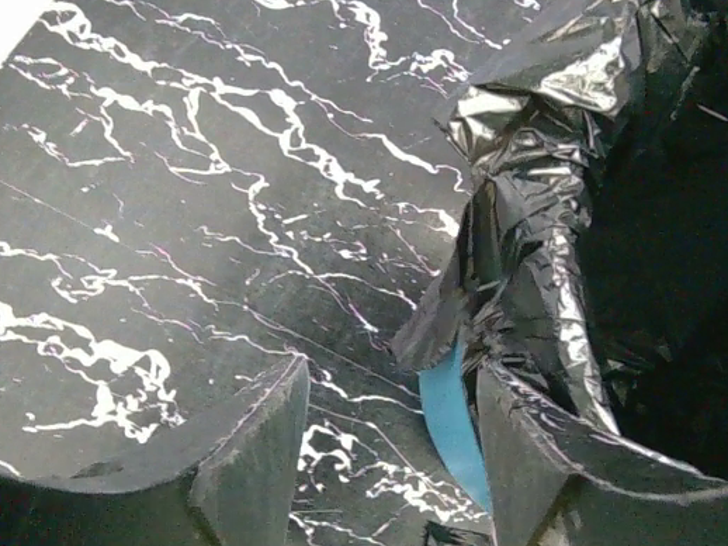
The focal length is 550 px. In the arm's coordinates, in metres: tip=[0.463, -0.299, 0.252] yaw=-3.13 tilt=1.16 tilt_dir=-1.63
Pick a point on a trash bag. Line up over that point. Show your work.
Trash bag: at (640, 289)
Going straight down, the gripper lands at: (341, 428)
Gap right in the picture ≈ 0.162 m
Gap up in the picture ≈ 0.073 m
Picture right, in the arm's axes = (cos(yaw), sin(yaw)) = (cos(-3.13), sin(-3.13)) = (-1.000, -0.012)
Picture up, in the arm's axes = (-sin(yaw), cos(yaw)) = (0.012, -1.000)
Move = gap right * picture right + gap up * picture up = 0.162 * (-1.000, -0.012) + 0.073 * (0.012, -1.000) = (-0.161, -0.075) m
Target = tip + move = (0.463, -0.299) + (-0.161, -0.075) = (0.302, -0.374) m
Length of the move = sqrt((-0.161)^2 + (-0.075)^2) = 0.178 m
Lined up to begin with (within 0.02 m)? 0.178 >= 0.02, so no
